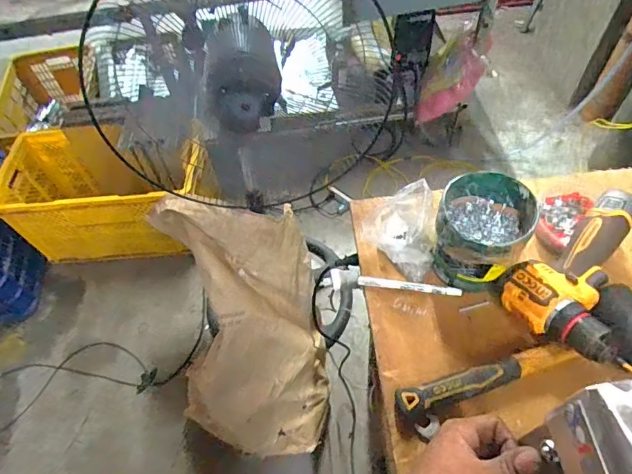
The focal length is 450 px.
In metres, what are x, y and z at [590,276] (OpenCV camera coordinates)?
(0.330, 0.047, 0.544)

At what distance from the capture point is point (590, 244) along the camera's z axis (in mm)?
563

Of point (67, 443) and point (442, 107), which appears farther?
point (442, 107)

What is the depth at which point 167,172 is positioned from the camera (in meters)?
1.408

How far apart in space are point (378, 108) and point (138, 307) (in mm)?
1112

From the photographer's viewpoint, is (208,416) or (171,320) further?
(171,320)

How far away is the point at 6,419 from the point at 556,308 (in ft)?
4.913

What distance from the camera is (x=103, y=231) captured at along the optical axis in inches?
59.96

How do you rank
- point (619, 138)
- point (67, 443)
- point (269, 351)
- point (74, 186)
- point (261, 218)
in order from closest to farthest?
point (261, 218) < point (269, 351) < point (67, 443) < point (619, 138) < point (74, 186)

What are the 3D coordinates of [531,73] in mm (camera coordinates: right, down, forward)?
(933, -708, 1964)

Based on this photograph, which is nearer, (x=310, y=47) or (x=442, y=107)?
(x=442, y=107)

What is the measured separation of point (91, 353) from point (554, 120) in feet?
6.275

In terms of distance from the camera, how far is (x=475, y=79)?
57.26 inches

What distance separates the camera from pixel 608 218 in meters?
0.565

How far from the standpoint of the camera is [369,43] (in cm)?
163.4

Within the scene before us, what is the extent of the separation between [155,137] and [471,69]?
1012 mm

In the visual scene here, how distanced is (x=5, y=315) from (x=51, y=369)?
0.900 ft

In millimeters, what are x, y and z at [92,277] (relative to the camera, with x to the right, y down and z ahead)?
(-783, 143, 1583)

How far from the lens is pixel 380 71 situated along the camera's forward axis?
1.667 m

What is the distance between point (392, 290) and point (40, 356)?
1.317 meters

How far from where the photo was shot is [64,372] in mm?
1403

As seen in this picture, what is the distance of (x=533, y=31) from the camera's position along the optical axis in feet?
6.803

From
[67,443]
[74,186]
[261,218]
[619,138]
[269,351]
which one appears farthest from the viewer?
[74,186]
